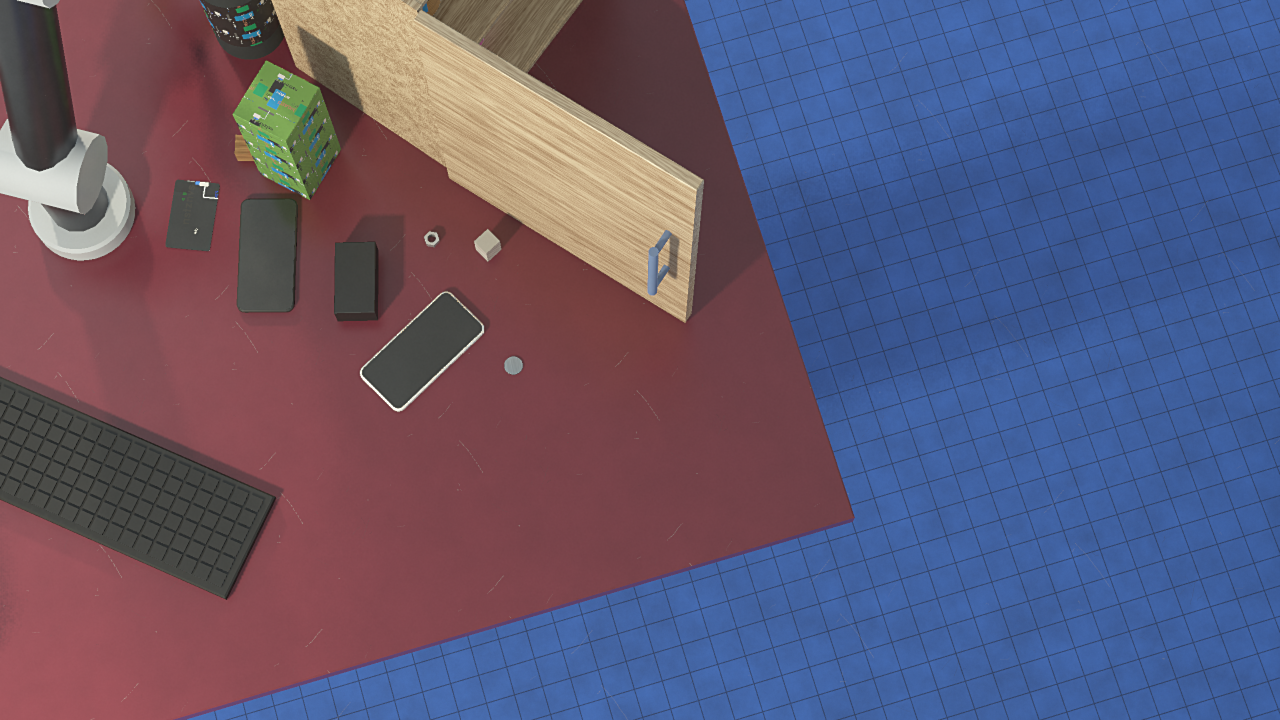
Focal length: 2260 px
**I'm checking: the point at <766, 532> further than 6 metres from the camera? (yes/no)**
no

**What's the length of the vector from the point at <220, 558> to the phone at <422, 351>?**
0.34 metres

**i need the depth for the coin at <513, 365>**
2.67 metres

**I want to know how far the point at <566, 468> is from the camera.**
2.64 metres

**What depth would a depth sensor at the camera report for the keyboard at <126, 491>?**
2.62 metres

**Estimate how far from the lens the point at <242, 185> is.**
2.73 metres

